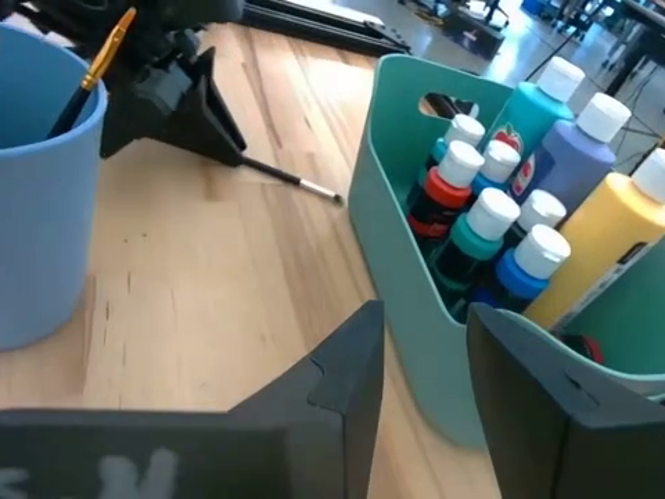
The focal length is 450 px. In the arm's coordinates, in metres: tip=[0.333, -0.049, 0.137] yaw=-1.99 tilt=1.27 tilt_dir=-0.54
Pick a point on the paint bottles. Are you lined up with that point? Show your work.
Paint bottles: pixel (504, 208)
Spot straight below the gripper: below the picture
Error right in the picture: about 0.080 m
Error up in the picture: about 0.156 m
Picture right, in the arm's axes = (cos(yaw), sin(yaw)) = (cos(-1.99), sin(-1.99)) = (-0.407, -0.913)
Picture up, in the arm's axes = (-sin(yaw), cos(yaw)) = (0.913, -0.407)
Move = error right * picture right + error up * picture up = 0.080 * (-0.407, -0.913) + 0.156 * (0.913, -0.407) = (0.110, -0.137) m
Goal = tip + move = (0.333, -0.049) + (0.110, -0.137) = (0.443, -0.186) m
Length of the move = sqrt(0.110^2 + (-0.137)^2) = 0.176 m
Lined up (within 0.02 m)? 0.176 >= 0.02, so no
